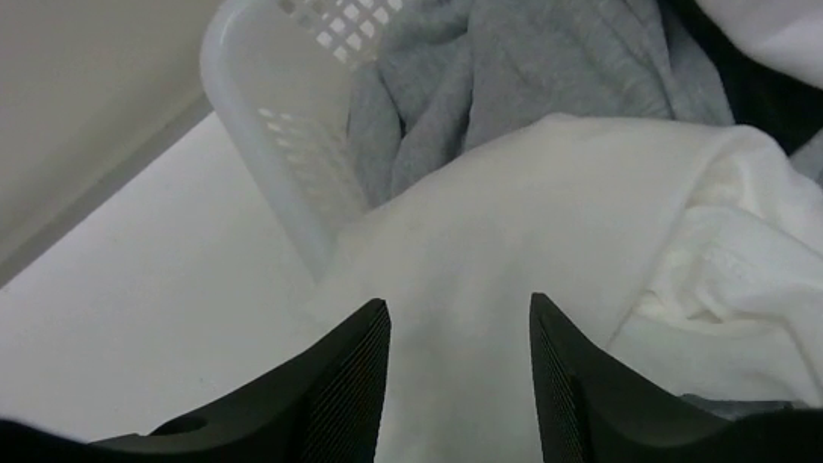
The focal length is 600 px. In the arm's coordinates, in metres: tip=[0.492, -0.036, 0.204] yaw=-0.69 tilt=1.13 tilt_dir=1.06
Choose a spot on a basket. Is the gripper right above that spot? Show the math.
Basket: at (304, 18)
Going straight down, the gripper lands at: (487, 316)
Error right in the picture ≈ -0.116 m
Error up in the picture ≈ 0.156 m
Picture right, in the arm's axes = (cos(yaw), sin(yaw)) = (cos(-0.69), sin(-0.69)) = (0.771, -0.637)
Picture up, in the arm's axes = (-sin(yaw), cos(yaw)) = (0.637, 0.771)
Move = error right * picture right + error up * picture up = -0.116 * (0.771, -0.637) + 0.156 * (0.637, 0.771) = (0.010, 0.194) m
New position = tip + move = (0.492, -0.036) + (0.010, 0.194) = (0.502, 0.158) m
Distance to move = sqrt(0.010^2 + 0.194^2) = 0.194 m
Lined up (within 0.02 m)? 0.194 >= 0.02, so no
